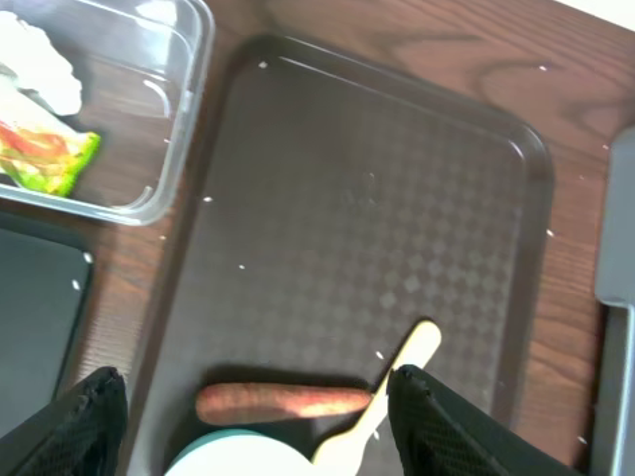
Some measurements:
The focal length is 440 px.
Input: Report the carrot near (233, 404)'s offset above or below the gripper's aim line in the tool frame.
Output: Move 6.4 inches down.
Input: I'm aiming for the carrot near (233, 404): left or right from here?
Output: Left.
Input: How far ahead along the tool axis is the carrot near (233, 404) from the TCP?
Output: Something like 5.7 inches.
